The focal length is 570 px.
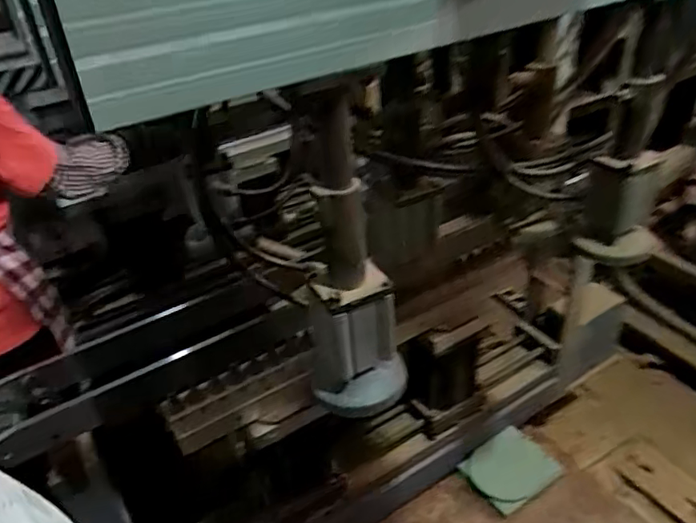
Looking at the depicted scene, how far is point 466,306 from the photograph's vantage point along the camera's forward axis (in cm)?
102.2

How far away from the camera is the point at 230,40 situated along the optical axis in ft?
1.155

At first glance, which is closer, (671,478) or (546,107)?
(546,107)

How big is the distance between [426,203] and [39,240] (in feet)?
5.196

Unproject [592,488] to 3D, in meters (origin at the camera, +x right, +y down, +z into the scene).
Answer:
(0.506, 0.470, 1.176)

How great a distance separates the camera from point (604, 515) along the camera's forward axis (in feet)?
3.706

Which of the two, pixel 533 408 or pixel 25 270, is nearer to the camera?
pixel 25 270

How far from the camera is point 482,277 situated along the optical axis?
3.469ft

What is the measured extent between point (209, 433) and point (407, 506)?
546mm

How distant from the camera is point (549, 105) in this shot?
0.758 meters

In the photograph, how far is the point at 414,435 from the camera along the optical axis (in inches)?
45.48

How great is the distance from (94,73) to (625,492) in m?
1.522

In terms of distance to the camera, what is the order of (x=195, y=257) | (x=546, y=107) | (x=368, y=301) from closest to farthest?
(x=368, y=301)
(x=546, y=107)
(x=195, y=257)

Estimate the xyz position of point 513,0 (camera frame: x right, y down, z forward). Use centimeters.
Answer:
(14.0, -22.0, 47.9)

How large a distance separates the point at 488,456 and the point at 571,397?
1.813 feet

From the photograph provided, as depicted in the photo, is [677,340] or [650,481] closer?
[650,481]

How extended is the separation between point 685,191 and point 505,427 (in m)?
1.341

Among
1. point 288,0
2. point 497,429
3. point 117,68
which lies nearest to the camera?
point 117,68

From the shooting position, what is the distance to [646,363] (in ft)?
5.799

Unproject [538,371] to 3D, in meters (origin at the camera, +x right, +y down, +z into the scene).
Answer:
(0.429, 0.248, 1.279)

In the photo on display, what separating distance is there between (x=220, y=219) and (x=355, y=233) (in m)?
0.384

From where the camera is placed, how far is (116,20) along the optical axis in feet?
1.031

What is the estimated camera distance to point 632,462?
4.761 feet
